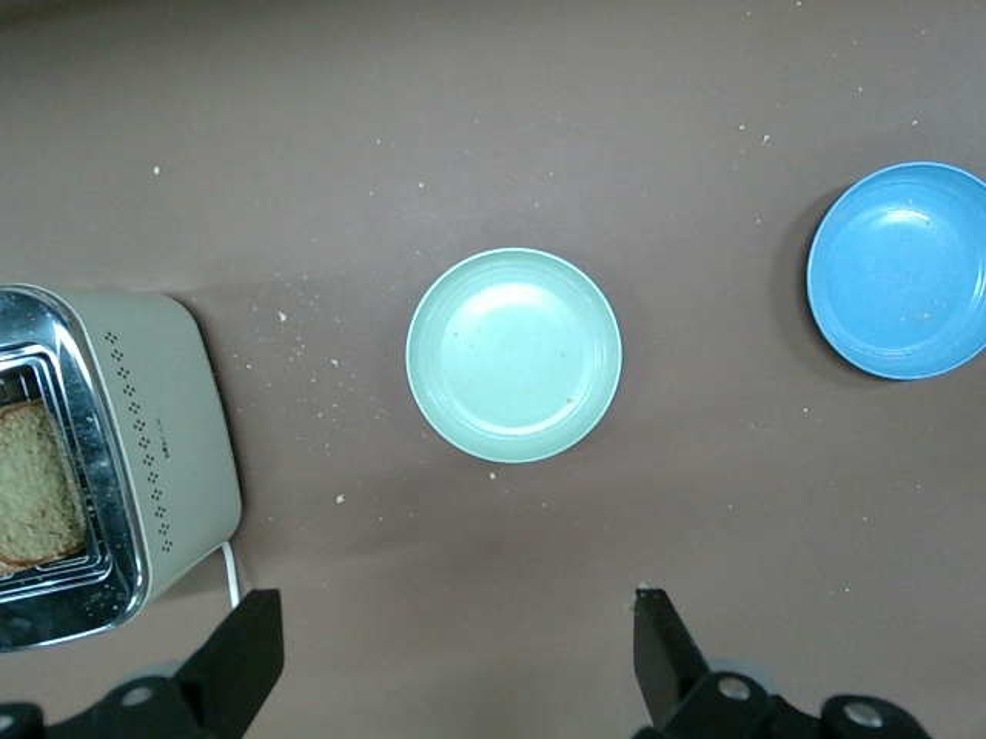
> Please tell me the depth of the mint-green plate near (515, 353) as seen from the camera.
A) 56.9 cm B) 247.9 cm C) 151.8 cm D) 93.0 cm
A) 56.9 cm
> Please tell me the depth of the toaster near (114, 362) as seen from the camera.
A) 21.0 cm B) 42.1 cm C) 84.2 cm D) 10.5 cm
B) 42.1 cm
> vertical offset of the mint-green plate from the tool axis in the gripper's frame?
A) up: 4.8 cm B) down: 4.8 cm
A) up: 4.8 cm
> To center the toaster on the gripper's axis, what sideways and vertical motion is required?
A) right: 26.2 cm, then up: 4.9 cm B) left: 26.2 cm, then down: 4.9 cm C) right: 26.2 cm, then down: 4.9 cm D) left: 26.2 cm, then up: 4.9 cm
D) left: 26.2 cm, then up: 4.9 cm
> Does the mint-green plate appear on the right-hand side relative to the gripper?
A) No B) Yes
B) Yes
